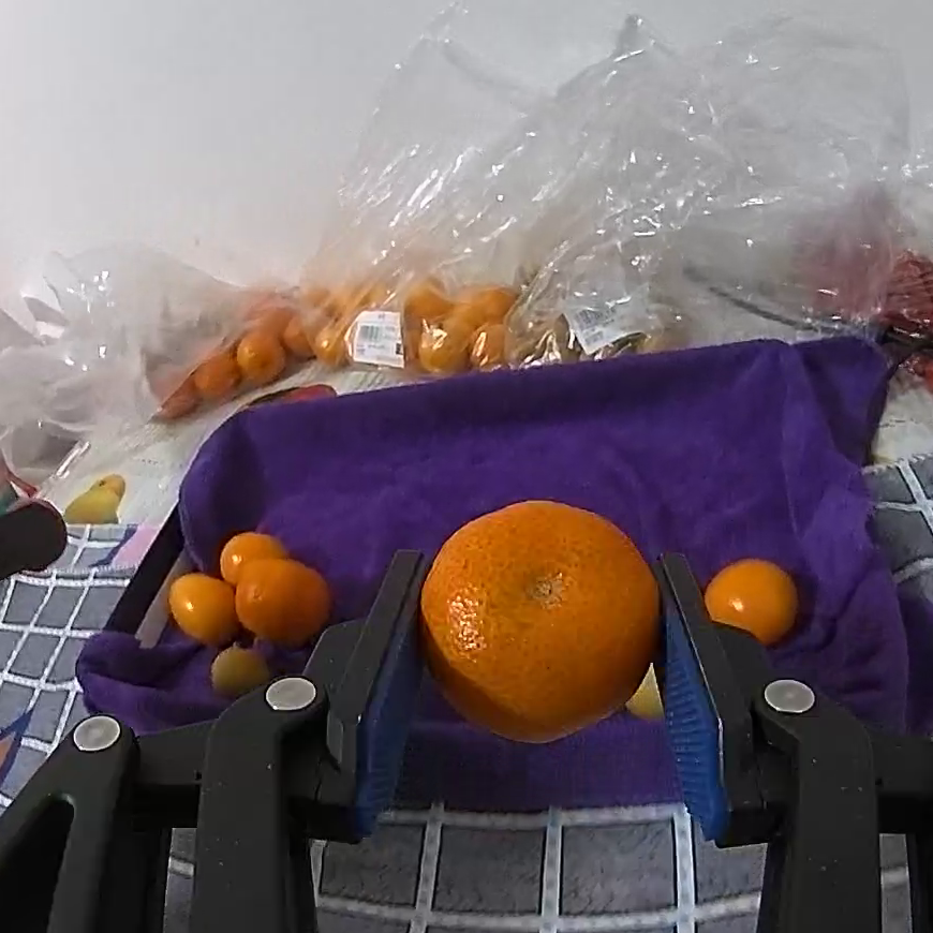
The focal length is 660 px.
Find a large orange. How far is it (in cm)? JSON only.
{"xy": [536, 617], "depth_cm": 9.5}
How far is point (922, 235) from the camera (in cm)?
35.1
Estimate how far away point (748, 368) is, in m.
0.321
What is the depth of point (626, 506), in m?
0.297
